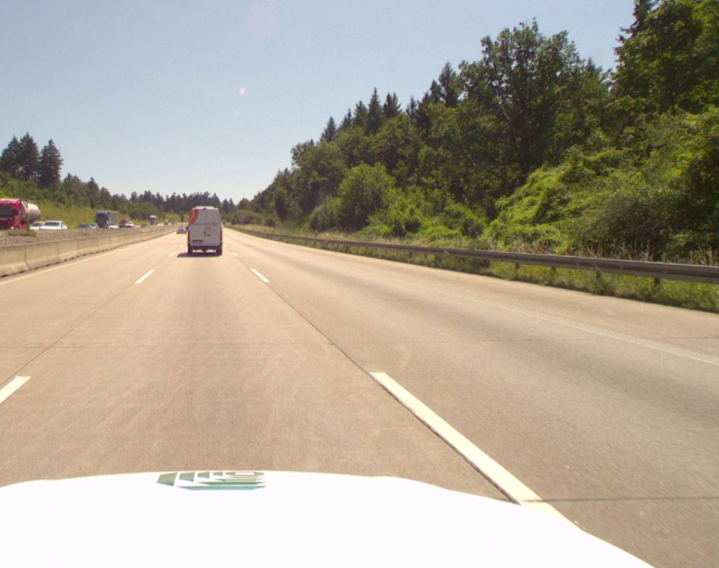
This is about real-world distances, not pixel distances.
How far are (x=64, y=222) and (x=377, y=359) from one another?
189 ft

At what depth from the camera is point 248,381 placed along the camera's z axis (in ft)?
21.3

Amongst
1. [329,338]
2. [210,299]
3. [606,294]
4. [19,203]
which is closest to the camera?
[329,338]

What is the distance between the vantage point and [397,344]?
888 centimetres

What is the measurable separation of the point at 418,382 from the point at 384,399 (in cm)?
63

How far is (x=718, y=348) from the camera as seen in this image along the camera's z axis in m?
9.18

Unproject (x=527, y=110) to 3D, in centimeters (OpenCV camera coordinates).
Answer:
(1327, -1465, 5949)

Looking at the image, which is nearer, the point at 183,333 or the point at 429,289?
the point at 183,333

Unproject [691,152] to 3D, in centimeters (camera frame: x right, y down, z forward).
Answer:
(836, -355, 1977)

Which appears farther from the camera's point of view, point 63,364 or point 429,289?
point 429,289

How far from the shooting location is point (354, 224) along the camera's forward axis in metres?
63.8

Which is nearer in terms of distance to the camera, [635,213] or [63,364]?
[63,364]

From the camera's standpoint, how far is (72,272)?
21.8 m

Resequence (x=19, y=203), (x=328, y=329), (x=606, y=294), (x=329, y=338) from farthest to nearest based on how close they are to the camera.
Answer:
(x=19, y=203), (x=606, y=294), (x=328, y=329), (x=329, y=338)

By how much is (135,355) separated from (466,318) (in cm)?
572

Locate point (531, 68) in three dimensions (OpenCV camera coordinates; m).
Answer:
(13.45, -17.89, 58.30)

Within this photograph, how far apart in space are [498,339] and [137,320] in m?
5.53

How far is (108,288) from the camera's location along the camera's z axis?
52.3 feet

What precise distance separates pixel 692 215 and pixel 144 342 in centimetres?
1644

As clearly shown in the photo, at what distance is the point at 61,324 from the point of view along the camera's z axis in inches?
386

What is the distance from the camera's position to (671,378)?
7300mm

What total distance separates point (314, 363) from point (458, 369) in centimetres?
150

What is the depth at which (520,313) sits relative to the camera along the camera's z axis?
12.2 m
